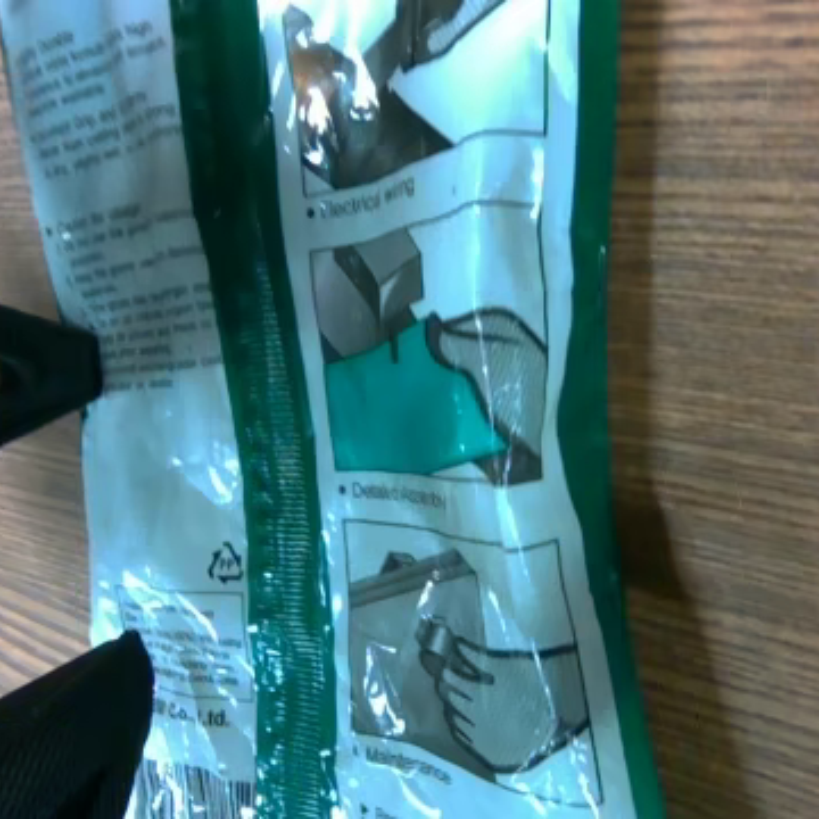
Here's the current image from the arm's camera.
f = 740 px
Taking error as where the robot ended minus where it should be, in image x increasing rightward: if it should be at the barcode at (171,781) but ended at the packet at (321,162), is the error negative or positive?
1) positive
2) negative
1)

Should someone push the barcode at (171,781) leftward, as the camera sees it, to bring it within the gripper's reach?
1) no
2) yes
1)

